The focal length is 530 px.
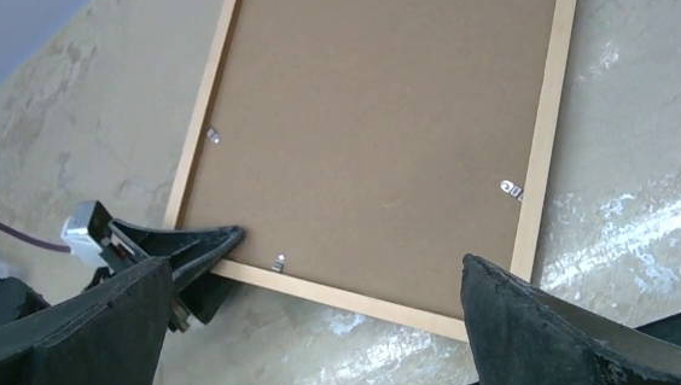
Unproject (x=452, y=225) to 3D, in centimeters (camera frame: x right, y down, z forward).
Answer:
(8.7, 2.5, 41.8)

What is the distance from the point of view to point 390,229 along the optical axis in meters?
0.435

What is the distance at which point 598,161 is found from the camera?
1.289 ft

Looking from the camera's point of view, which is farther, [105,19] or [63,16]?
[63,16]

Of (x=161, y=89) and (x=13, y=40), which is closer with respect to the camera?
(x=161, y=89)

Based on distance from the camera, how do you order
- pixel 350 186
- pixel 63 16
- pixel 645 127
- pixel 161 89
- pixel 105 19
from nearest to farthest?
pixel 645 127 < pixel 350 186 < pixel 161 89 < pixel 105 19 < pixel 63 16

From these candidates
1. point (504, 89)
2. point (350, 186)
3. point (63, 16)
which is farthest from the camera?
point (63, 16)

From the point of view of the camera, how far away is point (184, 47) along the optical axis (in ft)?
2.161

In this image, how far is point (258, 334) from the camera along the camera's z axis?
511mm

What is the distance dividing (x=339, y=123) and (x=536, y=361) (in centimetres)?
38.6

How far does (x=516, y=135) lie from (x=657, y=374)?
0.371 metres

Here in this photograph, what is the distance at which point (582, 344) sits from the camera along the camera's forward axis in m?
0.083

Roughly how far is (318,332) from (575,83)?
30.2 centimetres

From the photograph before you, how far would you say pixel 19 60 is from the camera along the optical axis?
0.874 m

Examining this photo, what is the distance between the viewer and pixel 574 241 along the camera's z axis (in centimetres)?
39.0

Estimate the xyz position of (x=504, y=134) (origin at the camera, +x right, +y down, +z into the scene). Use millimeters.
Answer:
(129, -46, 418)

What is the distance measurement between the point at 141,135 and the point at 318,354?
1.221ft

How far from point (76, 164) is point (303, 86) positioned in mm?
413

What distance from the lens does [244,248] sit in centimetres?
48.6

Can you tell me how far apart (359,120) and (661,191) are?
0.772 ft

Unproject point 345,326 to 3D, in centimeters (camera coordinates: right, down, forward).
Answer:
(0.4, 11.8, 46.8)

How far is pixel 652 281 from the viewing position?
1.186ft
